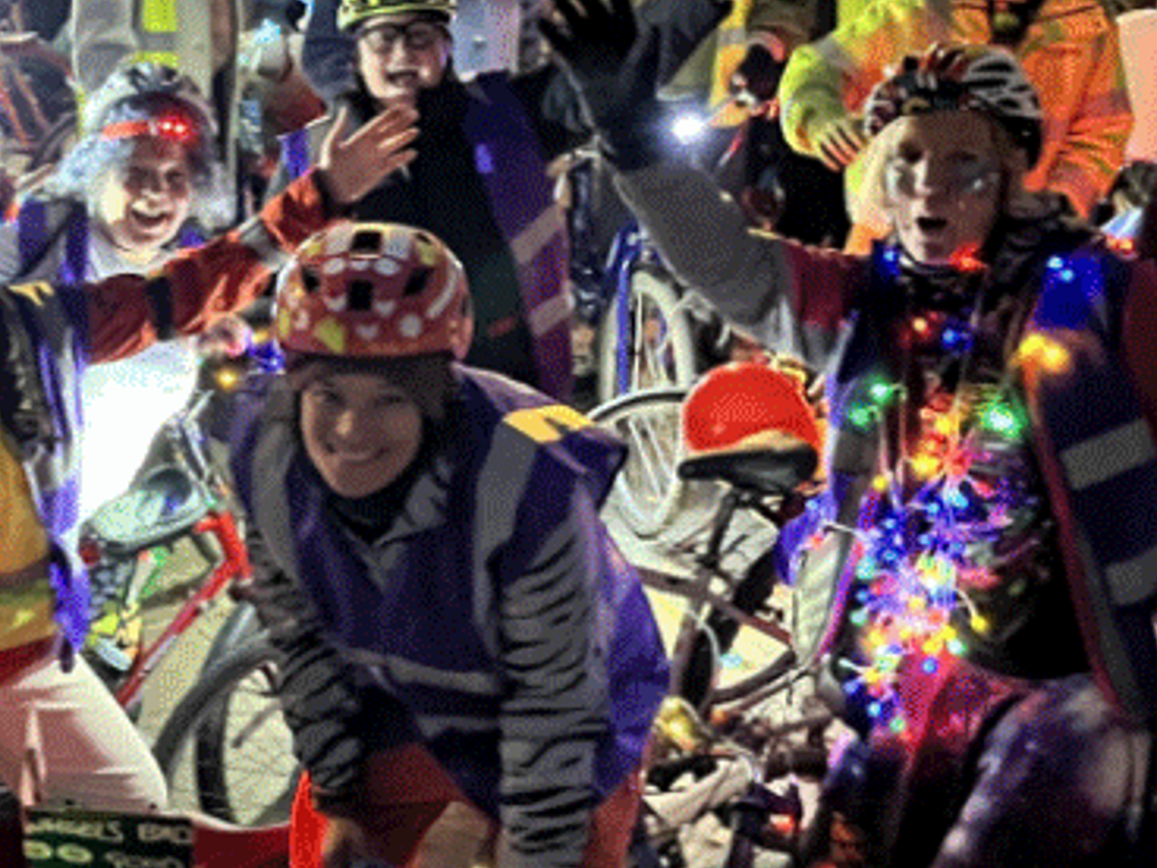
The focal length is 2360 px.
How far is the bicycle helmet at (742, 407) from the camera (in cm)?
519.5
